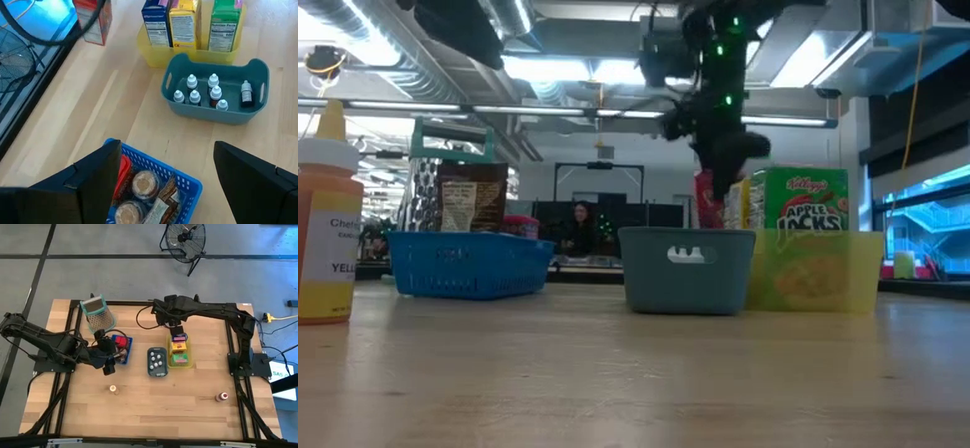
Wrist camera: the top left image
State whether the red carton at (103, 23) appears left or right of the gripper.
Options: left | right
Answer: left
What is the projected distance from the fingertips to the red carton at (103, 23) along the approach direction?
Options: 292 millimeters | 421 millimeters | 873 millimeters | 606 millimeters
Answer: 292 millimeters
